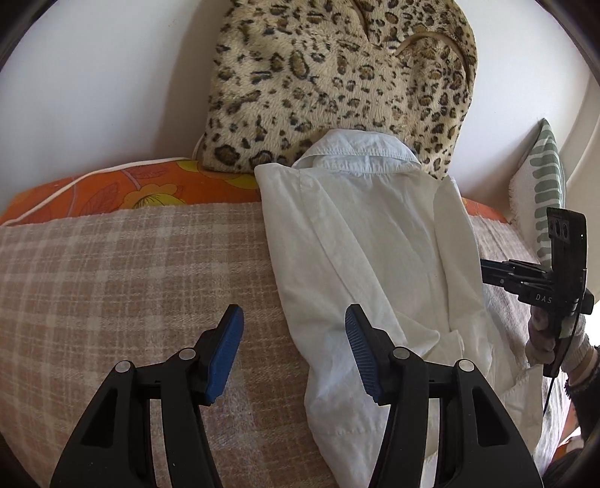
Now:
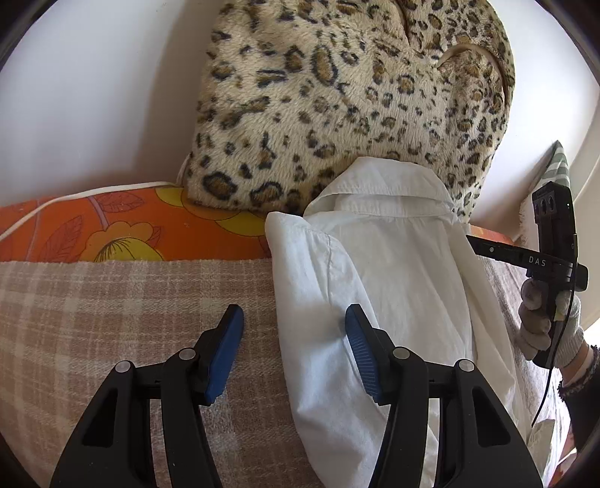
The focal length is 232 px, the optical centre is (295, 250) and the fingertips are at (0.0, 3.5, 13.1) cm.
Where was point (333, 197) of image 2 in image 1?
[311, 158]
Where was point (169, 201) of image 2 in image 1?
[188, 169]
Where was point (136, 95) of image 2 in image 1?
[156, 92]
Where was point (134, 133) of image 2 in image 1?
[154, 122]
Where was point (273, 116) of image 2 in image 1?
[264, 104]
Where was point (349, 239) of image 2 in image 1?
[323, 186]
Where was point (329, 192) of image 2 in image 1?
[307, 155]
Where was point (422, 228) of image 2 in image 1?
[388, 182]
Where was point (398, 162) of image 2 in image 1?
[364, 131]
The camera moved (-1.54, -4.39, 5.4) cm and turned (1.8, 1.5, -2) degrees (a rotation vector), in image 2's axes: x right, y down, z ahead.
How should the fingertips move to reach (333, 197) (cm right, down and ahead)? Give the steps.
Same point in image 1: (311, 158)
Lens distortion: too large to triangulate
Depth ≈ 16.5 cm
Right of the camera ≈ 2.8 cm
Down from the camera ≈ -3.9 cm
Offset = (right, down, depth) − fingertips = (2.8, -3.9, 16.5) − (0.0, 3.5, 13.1) = (2.8, -7.4, 3.4) cm
Would the fingertips close on that exact spot? no
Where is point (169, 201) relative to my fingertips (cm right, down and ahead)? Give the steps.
Same point in image 1: (188, 169)
Lens distortion: too large to triangulate
Depth ≈ 16.5 cm
Right of the camera ≈ -10.1 cm
Down from the camera ≈ -3.9 cm
Offset = (right, down, depth) − fingertips = (-10.1, -3.9, 16.5) − (0.0, 3.5, 13.1) = (-10.1, -7.4, 3.4) cm
Would the fingertips close on that exact spot? no
